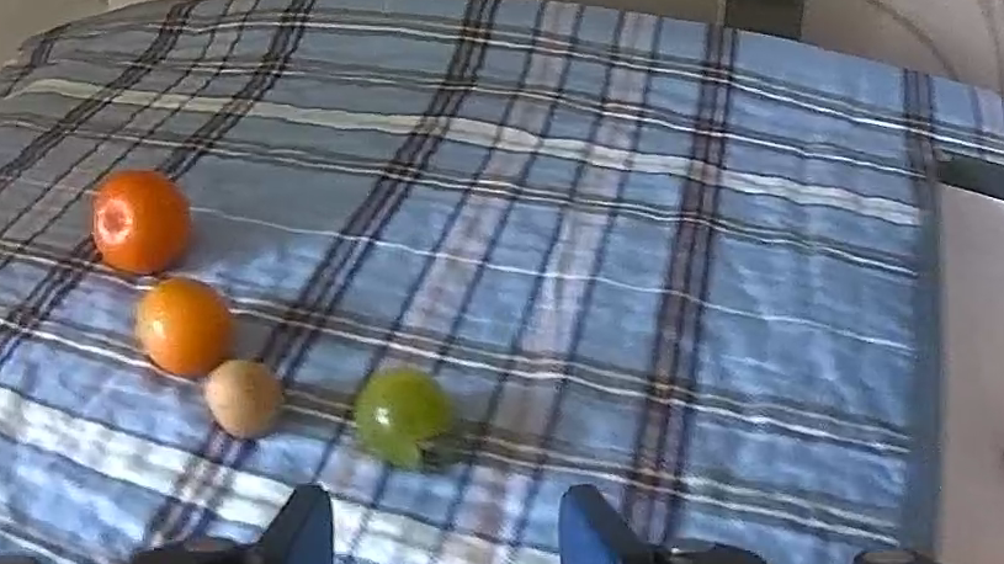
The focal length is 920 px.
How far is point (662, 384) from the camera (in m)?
0.281
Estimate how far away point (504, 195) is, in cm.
37.2
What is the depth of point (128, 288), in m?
0.331
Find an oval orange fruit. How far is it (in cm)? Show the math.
Location: (180, 318)
Edge pixels: (183, 277), (183, 376)
Size in the image = 376 - 277 = 99 px
Actual size ≈ 3.2 cm
Depth = focal length · actual size / size in the image = 920 · 3.2 / 99 = 29.7 cm
